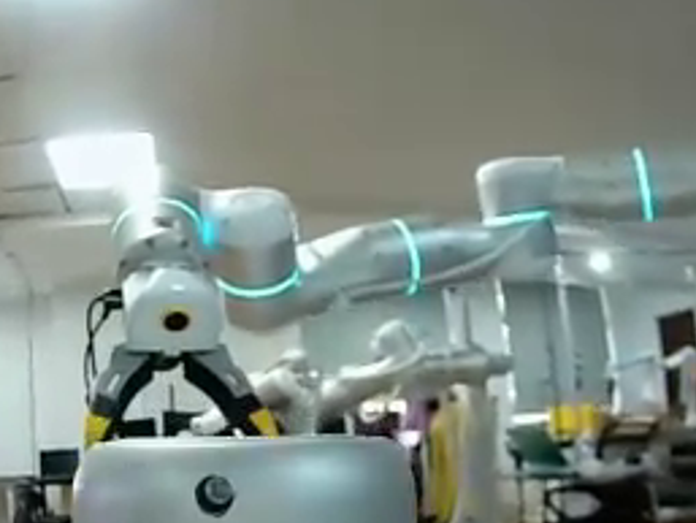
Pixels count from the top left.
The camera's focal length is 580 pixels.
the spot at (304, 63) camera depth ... 264.7 cm
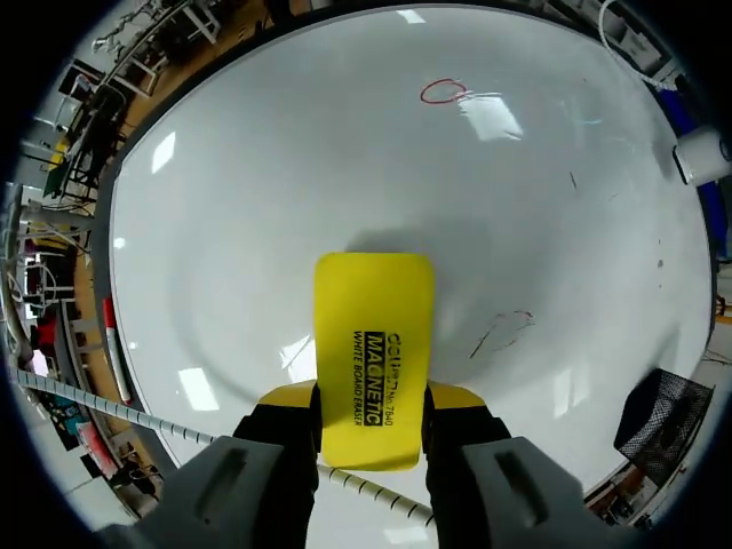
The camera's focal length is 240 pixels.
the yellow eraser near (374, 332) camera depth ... 9.6 cm
